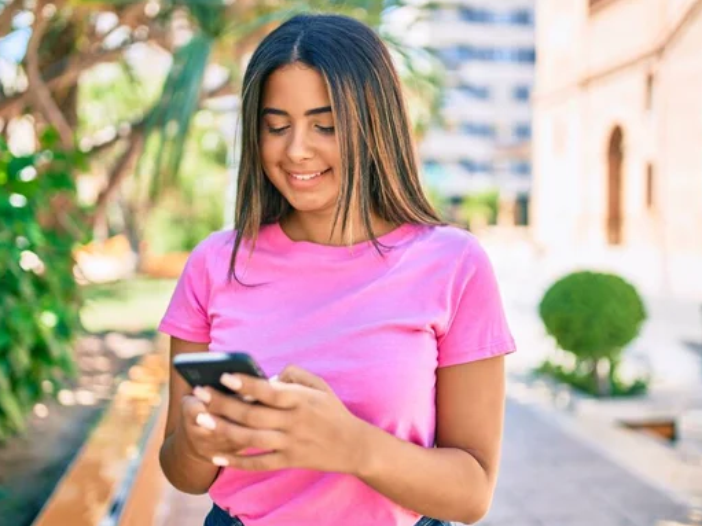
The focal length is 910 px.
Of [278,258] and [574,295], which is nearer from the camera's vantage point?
[278,258]

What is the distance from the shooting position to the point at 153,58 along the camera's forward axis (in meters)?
16.2

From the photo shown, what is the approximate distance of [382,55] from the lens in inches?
46.7

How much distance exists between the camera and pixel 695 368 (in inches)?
290

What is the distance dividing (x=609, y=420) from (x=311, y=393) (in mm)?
4808

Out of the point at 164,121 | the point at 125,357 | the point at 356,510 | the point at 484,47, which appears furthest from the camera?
the point at 484,47

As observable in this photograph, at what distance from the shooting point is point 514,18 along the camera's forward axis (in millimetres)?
47758

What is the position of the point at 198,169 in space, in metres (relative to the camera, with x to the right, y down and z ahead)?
(-3.61, -2.21, 21.59)

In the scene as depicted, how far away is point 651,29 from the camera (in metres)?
12.5

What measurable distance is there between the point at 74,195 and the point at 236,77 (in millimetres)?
1922

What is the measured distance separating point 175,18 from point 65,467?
13.0 feet

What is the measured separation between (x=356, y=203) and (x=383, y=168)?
2.4 inches

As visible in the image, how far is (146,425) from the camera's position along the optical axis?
438 cm

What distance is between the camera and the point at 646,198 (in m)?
14.5

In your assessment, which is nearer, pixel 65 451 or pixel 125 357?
pixel 65 451

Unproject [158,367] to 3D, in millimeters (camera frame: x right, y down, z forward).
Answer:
(-1307, 710, 6198)

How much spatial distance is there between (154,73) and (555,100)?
9.25 metres

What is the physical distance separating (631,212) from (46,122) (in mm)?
11652

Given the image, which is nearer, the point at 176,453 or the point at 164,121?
the point at 176,453

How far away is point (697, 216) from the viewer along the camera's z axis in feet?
38.0

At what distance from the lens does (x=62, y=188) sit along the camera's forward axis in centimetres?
377

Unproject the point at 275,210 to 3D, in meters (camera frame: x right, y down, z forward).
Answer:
(-0.11, -0.08, 1.32)

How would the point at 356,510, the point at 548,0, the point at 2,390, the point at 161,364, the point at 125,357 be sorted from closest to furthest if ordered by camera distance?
1. the point at 356,510
2. the point at 2,390
3. the point at 161,364
4. the point at 125,357
5. the point at 548,0
